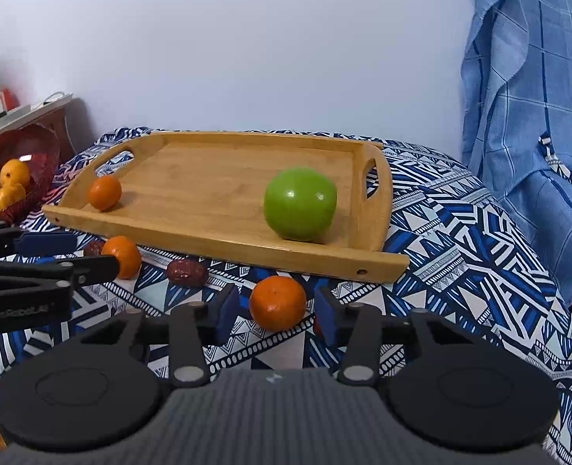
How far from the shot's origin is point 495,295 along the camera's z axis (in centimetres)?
20.1

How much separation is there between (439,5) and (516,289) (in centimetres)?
53.0

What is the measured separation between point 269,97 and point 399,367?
0.546m

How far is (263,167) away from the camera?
0.354m

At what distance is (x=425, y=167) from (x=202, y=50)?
48.6cm

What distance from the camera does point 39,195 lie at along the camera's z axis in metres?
0.321

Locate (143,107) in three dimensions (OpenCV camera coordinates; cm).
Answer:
(-33.6, -29.3, 58.6)

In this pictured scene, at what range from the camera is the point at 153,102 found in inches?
22.71

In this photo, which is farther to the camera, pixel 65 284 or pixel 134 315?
pixel 65 284

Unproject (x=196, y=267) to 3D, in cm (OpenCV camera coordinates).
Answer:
(-6.4, 2.6, 20.2)

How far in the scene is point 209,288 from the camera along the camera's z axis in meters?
0.206

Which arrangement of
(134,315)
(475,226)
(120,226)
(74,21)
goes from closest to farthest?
1. (134,315)
2. (120,226)
3. (475,226)
4. (74,21)

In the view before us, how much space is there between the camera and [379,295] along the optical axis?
203 mm

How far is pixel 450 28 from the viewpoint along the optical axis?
40.4 centimetres

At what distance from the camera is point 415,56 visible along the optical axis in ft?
1.507

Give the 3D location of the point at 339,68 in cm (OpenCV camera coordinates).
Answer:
(10.7, -31.9, 50.1)

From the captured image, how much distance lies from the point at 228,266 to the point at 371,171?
0.238m

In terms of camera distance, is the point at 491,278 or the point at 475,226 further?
the point at 475,226

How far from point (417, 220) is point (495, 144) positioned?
30.9cm

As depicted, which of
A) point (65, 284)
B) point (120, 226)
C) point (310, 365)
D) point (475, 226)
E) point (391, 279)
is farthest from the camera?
point (475, 226)

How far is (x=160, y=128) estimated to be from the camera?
0.616 m

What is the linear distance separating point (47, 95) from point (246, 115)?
2.051 feet

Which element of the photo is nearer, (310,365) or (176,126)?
(310,365)
